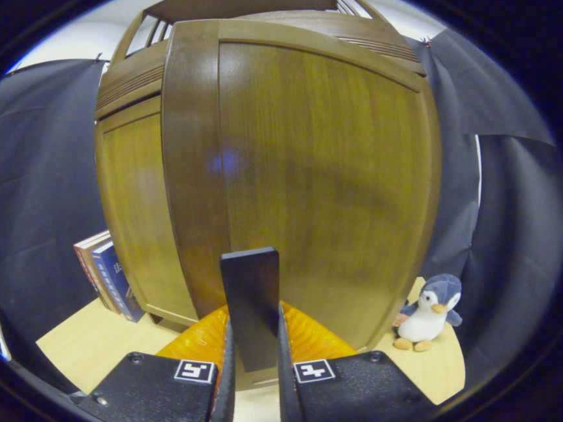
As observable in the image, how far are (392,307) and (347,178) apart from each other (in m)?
0.236

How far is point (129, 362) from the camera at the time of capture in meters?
0.045

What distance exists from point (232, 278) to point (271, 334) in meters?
0.058

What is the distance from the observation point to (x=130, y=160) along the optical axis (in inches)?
10.90

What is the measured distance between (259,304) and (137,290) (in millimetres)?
446

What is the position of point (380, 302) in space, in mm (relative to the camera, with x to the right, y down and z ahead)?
(154, 151, 264)

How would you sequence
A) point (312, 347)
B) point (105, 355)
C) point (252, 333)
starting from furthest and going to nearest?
1. point (105, 355)
2. point (252, 333)
3. point (312, 347)

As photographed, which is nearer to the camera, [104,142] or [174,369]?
[174,369]

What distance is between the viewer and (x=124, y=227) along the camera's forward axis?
0.322 metres

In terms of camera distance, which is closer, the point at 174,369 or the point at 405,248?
the point at 174,369

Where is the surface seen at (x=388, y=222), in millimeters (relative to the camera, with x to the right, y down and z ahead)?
(127, 13, 225)

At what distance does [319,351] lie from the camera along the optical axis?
0.254 ft

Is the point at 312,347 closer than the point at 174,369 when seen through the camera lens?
No

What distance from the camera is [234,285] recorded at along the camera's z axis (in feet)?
0.332

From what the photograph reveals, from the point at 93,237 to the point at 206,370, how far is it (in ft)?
2.109

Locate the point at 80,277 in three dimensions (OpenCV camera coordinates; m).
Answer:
(-0.942, 0.343, 0.595)

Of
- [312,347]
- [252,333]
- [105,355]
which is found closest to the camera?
[312,347]

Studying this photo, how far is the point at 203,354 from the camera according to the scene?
71 mm

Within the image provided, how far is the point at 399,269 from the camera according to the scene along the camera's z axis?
0.241 metres

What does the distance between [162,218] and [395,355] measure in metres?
0.621

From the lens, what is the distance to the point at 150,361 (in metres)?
0.051

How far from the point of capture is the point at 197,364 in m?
0.057

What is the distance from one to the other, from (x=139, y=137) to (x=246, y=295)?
32.3 cm
